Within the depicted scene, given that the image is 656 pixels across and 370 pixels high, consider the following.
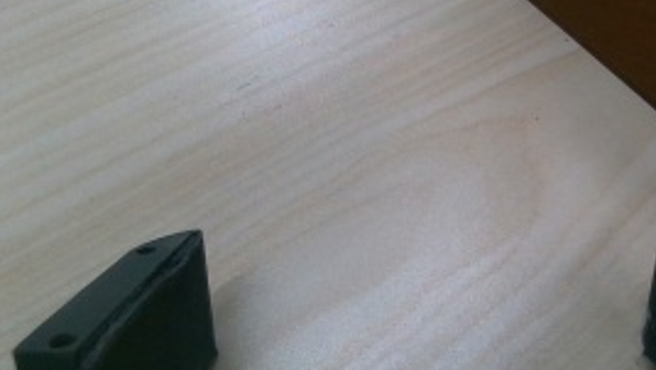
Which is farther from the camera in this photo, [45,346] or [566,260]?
[566,260]

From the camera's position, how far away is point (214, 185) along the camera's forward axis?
0.130 metres

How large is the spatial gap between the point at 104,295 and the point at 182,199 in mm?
61

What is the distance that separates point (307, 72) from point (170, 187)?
0.047 metres

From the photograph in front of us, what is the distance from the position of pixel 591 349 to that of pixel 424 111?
7.0cm

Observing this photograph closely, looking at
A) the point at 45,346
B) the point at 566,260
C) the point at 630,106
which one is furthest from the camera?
the point at 630,106

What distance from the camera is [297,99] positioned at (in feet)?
0.465

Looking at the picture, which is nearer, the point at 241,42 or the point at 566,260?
the point at 566,260

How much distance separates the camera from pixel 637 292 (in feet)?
0.363

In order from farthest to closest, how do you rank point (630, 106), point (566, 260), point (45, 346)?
1. point (630, 106)
2. point (566, 260)
3. point (45, 346)

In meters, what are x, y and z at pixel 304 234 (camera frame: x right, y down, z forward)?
(-0.005, 0.011, 0.122)

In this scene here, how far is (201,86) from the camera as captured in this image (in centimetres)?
14.5

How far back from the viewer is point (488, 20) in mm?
154

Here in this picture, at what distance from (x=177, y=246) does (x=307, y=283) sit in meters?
0.041

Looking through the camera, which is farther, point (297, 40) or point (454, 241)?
point (297, 40)

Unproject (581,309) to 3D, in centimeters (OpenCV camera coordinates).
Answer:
(5.5, 2.7, 11.0)

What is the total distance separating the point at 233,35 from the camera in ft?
0.505

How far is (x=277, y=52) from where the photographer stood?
0.150m

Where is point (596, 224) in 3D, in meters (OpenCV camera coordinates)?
(0.063, 0.009, 0.120)

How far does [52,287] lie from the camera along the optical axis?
0.386 feet

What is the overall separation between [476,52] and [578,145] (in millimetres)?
39

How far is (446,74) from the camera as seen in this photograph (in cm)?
14.4

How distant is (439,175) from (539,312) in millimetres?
40
